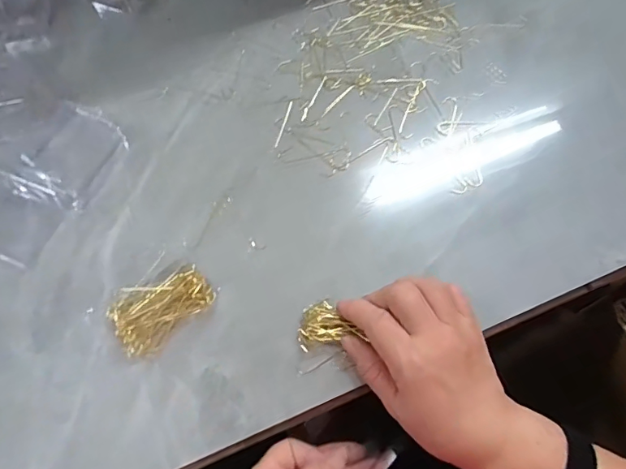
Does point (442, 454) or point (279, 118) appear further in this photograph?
point (279, 118)

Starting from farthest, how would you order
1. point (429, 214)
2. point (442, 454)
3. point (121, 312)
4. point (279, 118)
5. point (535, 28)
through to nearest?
point (535, 28), point (279, 118), point (429, 214), point (121, 312), point (442, 454)

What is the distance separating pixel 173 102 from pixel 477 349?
1.124 ft

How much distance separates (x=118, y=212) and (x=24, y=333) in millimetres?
111

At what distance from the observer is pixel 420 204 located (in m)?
0.402

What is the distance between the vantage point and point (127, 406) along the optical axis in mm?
343

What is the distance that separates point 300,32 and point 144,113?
0.175 m

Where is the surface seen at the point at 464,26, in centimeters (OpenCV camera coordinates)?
(15.8, -21.8, 48.9)

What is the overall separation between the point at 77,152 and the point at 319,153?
0.209 meters

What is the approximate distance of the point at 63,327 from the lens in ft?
1.212

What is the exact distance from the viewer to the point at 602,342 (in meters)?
0.442

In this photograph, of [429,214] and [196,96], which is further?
[196,96]

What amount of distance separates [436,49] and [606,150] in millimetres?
190

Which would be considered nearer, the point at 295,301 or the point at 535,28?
the point at 295,301

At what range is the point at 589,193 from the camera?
0.404 m

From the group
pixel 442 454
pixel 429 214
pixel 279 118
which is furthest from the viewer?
pixel 279 118

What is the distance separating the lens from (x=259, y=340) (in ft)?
1.168

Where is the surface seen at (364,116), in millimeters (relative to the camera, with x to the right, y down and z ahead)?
(48, -109, 440)

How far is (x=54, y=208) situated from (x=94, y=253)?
0.054 meters

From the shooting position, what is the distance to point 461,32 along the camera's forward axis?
487 millimetres

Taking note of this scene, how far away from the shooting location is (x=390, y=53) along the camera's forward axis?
47.5 cm

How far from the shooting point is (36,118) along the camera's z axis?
1.458 ft

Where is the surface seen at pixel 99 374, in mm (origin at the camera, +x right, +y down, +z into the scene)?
(-152, 100, 352)
